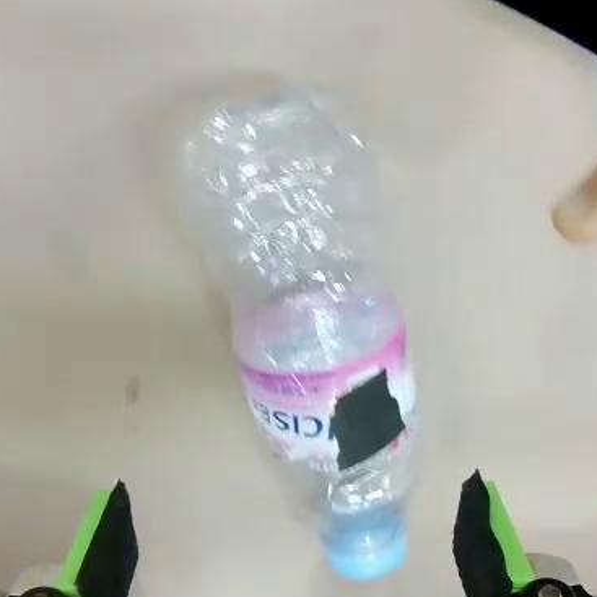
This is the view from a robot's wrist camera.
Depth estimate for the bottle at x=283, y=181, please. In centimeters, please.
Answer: 14.6
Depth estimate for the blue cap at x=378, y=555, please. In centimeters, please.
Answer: 20.9
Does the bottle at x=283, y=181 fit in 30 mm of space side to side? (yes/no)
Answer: no
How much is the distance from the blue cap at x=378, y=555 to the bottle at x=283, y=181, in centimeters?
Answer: 14.1
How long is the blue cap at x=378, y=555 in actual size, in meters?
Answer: 0.030
